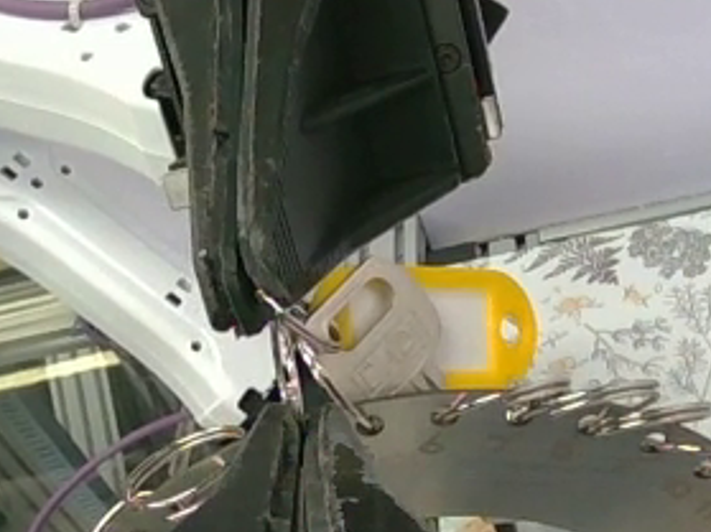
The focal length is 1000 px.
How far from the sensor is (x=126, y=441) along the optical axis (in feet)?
2.43

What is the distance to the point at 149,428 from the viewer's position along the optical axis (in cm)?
74.5

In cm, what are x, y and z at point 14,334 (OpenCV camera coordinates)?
(-31.1, 6.3, 89.4)

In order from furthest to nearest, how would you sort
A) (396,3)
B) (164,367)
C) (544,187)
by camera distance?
(544,187), (164,367), (396,3)

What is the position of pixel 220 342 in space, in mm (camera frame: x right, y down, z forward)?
(-69, 39, 503)

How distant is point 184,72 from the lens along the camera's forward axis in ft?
0.57

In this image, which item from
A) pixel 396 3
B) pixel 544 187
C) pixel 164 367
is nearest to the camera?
pixel 396 3

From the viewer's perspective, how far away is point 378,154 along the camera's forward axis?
0.21 meters

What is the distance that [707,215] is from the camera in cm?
73.0

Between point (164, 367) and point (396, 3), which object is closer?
point (396, 3)

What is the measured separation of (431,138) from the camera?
210mm

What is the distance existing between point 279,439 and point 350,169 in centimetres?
7.9

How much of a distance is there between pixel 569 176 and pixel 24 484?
49.3 centimetres

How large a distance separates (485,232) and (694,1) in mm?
243

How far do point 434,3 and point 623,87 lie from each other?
0.58m

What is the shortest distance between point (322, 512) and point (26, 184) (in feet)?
1.40

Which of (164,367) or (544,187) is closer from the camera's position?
(164,367)

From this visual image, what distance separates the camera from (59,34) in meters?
0.39

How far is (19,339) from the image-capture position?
0.89 m

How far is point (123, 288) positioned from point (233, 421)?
3.41 inches

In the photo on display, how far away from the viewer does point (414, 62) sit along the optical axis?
0.21 metres

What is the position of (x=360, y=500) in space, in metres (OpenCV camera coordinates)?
(0.000, 0.024, 0.103)
